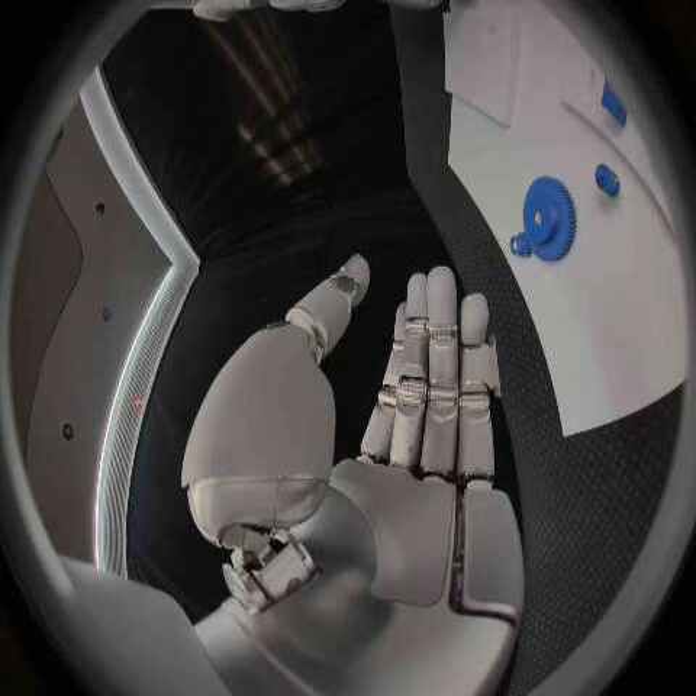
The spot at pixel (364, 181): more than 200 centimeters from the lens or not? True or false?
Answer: False
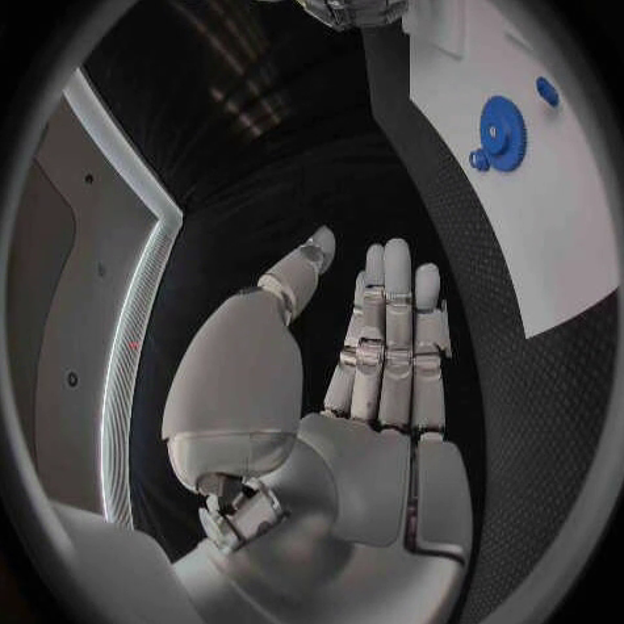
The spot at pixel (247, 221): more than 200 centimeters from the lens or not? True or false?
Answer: False
